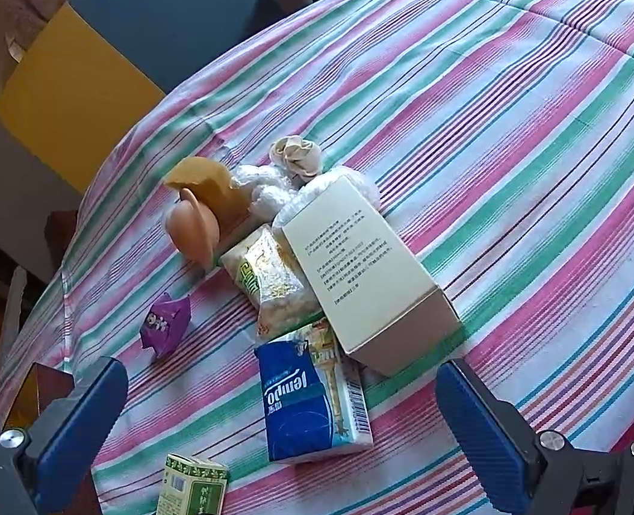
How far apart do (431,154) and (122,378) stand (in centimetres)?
23.6

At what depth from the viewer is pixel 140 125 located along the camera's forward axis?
0.44 meters

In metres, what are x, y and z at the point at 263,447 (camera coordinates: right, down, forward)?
(-0.032, 0.121, 0.212)

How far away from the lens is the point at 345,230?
0.19 m

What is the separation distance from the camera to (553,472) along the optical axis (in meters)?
0.06

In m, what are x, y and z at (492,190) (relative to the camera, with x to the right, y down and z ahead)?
(0.110, -0.041, 0.210)

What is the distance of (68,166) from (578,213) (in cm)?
108.6

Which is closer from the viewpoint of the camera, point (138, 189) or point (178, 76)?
point (138, 189)

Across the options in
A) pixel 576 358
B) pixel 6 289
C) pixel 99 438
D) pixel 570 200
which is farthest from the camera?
pixel 6 289

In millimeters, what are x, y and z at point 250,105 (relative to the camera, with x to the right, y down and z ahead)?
(-78, -184, 417)

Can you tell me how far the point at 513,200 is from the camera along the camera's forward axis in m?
0.20

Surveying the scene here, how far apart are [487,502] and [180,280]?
31.2 centimetres

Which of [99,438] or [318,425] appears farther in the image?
[318,425]

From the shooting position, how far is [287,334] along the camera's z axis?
8.35 inches

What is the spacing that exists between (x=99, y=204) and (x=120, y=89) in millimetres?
511

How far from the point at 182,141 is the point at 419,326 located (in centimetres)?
37.8

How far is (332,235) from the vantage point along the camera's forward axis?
195 mm

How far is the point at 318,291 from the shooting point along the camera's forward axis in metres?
0.18

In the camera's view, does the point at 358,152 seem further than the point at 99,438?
Yes

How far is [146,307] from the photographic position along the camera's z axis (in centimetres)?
35.2

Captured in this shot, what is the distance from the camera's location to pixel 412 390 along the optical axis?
18.4 centimetres

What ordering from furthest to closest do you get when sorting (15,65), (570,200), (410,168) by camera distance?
(15,65) > (410,168) > (570,200)

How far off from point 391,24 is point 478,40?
11.8 centimetres
